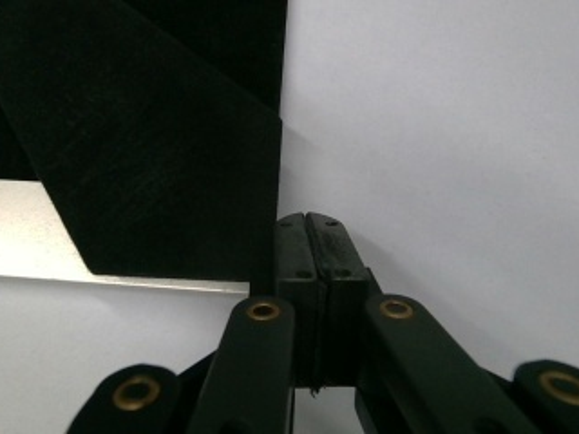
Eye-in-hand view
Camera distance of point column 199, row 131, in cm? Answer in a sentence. From where the picture was taken, point column 199, row 131 is about 12.8 cm away.
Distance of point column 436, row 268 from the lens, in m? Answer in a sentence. Point column 436, row 268 has a depth from the camera of 0.122 m.
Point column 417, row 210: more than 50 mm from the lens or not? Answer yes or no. Yes.
